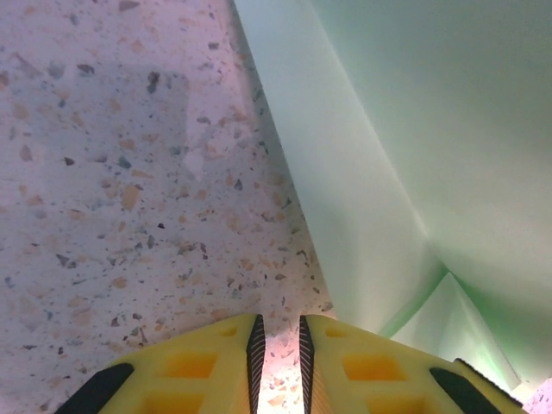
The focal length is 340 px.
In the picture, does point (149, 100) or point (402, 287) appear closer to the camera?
point (149, 100)

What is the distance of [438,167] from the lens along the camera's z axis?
0.088 meters

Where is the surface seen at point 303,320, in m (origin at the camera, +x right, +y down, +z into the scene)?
(0.007, 0.029, 0.084)

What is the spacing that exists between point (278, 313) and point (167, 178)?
49 mm

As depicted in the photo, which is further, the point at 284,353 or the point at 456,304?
the point at 456,304

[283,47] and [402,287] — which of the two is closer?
[283,47]

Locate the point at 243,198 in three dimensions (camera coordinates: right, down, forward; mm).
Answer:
(-8, -2, 83)

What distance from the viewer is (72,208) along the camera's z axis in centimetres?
6.8

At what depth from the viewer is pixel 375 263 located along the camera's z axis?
0.102m

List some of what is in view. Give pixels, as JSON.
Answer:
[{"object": "paper plane", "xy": [431, 129]}]

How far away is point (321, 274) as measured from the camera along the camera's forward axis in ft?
0.324

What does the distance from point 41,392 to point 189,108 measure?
0.071 m

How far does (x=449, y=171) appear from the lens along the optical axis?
0.087 m

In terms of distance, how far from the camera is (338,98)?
0.086 metres

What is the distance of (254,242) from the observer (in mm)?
87

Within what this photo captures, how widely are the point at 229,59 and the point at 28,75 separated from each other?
0.126ft

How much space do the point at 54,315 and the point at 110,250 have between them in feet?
0.059

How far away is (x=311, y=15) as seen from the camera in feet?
0.261
